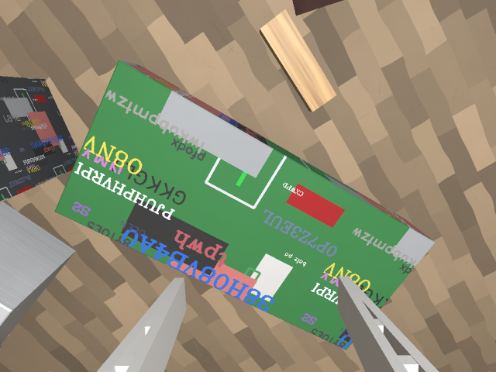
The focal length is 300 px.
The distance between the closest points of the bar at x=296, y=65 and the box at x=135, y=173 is 3.3 cm.
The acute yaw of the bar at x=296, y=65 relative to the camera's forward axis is 32°.
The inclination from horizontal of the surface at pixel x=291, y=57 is 0°.
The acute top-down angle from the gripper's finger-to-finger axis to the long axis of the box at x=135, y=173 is 31°.
